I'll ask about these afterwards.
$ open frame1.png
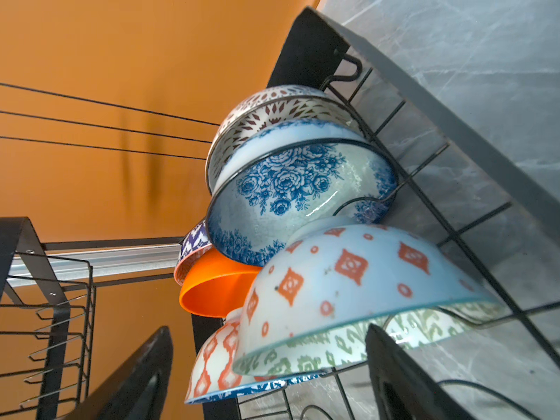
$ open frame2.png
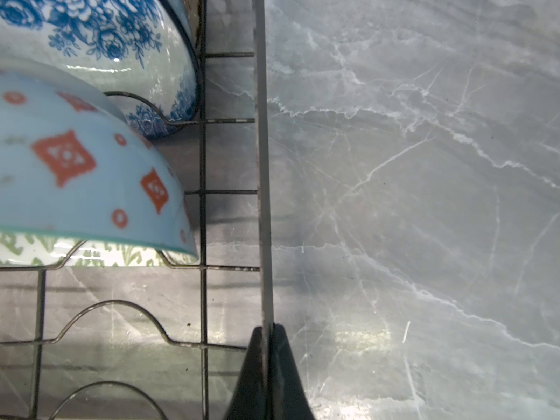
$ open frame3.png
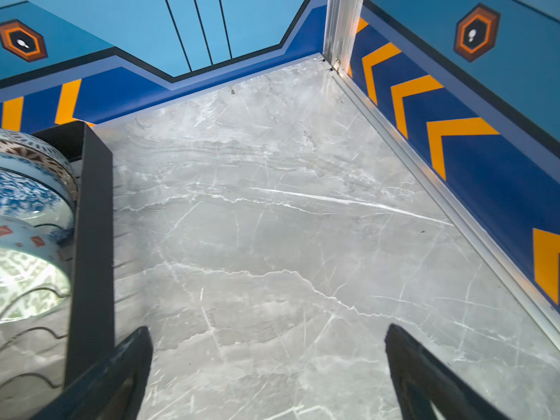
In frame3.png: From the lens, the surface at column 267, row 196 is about 292 mm away.
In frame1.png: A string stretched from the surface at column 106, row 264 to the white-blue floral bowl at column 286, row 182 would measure 568 mm.
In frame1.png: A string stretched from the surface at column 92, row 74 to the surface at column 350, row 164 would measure 287 mm.
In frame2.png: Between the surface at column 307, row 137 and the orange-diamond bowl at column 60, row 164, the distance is 123 mm.
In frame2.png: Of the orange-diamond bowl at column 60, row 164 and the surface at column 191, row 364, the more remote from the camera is the surface at column 191, row 364.
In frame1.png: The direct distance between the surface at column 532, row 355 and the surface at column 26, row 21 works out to 415 mm.
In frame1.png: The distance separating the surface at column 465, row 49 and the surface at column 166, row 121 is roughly 324 mm.
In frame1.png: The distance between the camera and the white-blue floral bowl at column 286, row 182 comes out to 190 mm.
